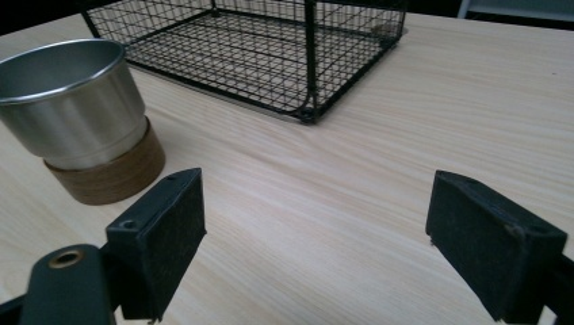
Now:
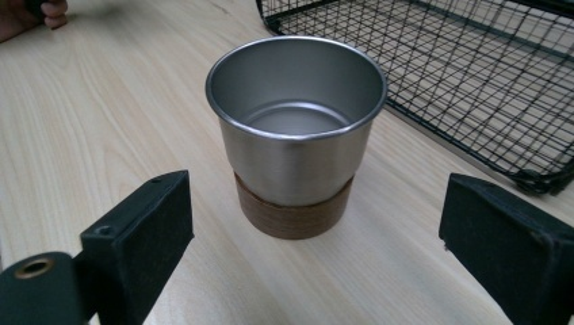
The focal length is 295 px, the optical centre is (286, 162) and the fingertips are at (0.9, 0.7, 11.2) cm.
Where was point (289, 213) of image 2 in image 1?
[88, 174]
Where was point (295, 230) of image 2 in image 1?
[108, 191]
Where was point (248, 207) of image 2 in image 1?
[64, 186]
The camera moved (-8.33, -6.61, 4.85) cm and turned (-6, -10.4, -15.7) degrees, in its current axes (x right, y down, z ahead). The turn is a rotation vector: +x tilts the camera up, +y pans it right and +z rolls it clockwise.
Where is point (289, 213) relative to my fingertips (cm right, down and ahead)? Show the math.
Match in image 1: (88, 174)
Lens distortion: small
With the camera's turn undone = (88, 174) rotated by (6, 10.4, 15.7) degrees = (164, 101)
Shift in x = 164 - 289 = -125 px
Pixels from centre = 164 - 286 = -122 px
Depth = (focal length · move right - pixels from centre · move ahead) / shift = (295 · (-8.33) - (-122) · 4.85) / (-125) = (-2457.35 - (-591.7)) / (-125) = -1865.65 / (-125) = 14.9 cm
Right of the camera = (x - centre x) · depth / focal length = (289 - 286) · 14.9 / 295 = 0.2 cm
Down from the camera = (y - centre y) · depth / focal length = (213 - 162) · 14.9 / 295 = 2.6 cm
From the fingertips = (right, down, depth) - fingertips = (0.2, 2.6, 14.9) - (0.9, 0.7, 11.2) = (-0.7, 1.9, 3.7) cm
Between the fingers? no
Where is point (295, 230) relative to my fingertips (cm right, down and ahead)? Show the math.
Match in image 1: (108, 191)
Lens distortion: small
With the camera's turn undone = (108, 191) rotated by (6, 10.4, 15.7) degrees = (176, 121)
Shift in x = 176 - 295 = -119 px
Pixels from centre = 176 - 286 = -110 px
Depth = (focal length · move right - pixels from centre · move ahead) / shift = (295 · (-8.33) - (-110) · 4.85) / (-119) = (-2457.35 - (-533.5)) / (-119) = -1923.85 / (-119) = 16.2 cm
Right of the camera = (x - centre x) · depth / focal length = (295 - 286) · 16.2 / 295 = 0.5 cm
Down from the camera = (y - centre y) · depth / focal length = (230 - 162) · 16.2 / 295 = 3.7 cm
From the fingertips = (right, down, depth) - fingertips = (0.5, 3.7, 16.2) - (0.9, 0.7, 11.2) = (-0.4, 3.0, 5.0) cm
Between the fingers? no
